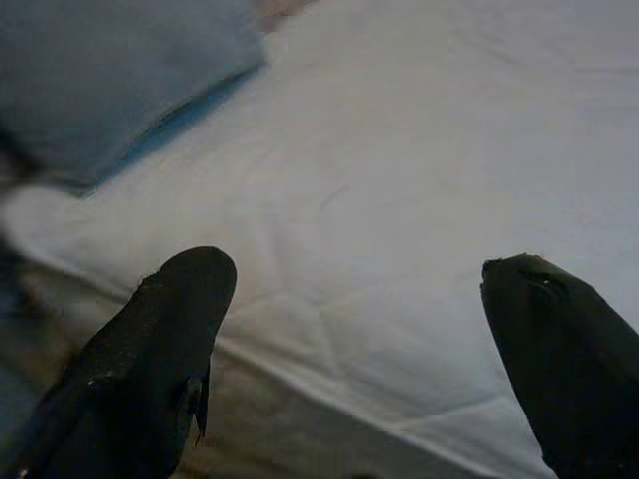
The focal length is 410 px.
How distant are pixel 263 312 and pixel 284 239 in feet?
0.218

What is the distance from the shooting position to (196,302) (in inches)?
3.07

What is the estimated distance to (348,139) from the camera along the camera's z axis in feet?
1.552

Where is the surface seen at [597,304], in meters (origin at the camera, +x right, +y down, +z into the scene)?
(0.047, 0.011, 0.071)

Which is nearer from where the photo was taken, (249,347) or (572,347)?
(572,347)

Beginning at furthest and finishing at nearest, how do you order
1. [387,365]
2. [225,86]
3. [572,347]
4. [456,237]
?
[225,86] → [456,237] → [387,365] → [572,347]

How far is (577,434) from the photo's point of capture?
0.067m

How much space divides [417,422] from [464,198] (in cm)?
21.8

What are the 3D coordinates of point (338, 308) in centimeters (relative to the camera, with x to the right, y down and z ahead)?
(1.1, 5.4, 32.3)

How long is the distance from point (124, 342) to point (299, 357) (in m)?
0.272

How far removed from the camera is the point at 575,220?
39.0 centimetres

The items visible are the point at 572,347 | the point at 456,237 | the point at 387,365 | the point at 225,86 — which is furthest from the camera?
the point at 225,86

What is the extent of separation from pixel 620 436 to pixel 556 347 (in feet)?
0.050

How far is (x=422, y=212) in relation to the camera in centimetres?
38.6

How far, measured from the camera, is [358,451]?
0.325 m

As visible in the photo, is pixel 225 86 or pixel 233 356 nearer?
pixel 233 356

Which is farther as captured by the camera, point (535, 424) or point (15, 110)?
point (15, 110)

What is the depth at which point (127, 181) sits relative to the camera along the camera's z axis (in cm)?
41.1

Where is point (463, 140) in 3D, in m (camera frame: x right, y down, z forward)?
(0.166, -0.121, 0.488)

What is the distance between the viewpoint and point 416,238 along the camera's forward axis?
0.362 meters

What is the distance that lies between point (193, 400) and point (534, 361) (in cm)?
6.5

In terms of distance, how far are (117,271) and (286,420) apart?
0.654ft

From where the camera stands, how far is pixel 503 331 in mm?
88
